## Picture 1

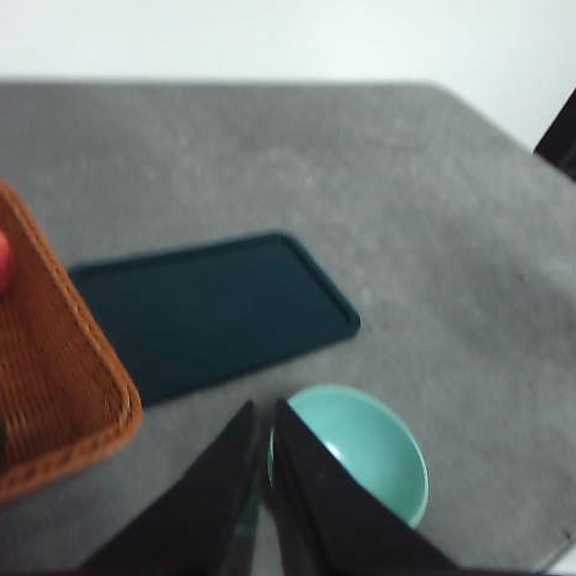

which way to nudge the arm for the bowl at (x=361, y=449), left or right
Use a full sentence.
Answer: For alignment with the bowl at (x=361, y=449), the direction of travel is right.
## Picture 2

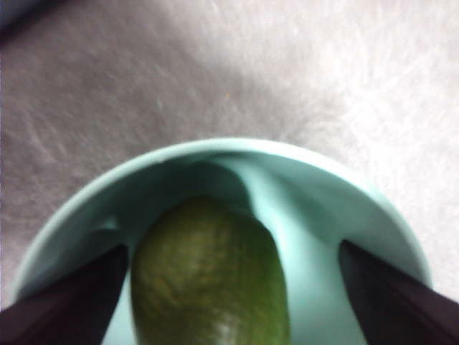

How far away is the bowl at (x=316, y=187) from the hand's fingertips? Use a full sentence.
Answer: The distance from the fingertips to the bowl at (x=316, y=187) is 0.039 m.
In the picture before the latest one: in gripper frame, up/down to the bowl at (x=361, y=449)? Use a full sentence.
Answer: In the eye-in-hand camera, the up/down gap between the gripper's aim and the bowl at (x=361, y=449) is 0.212 m down.
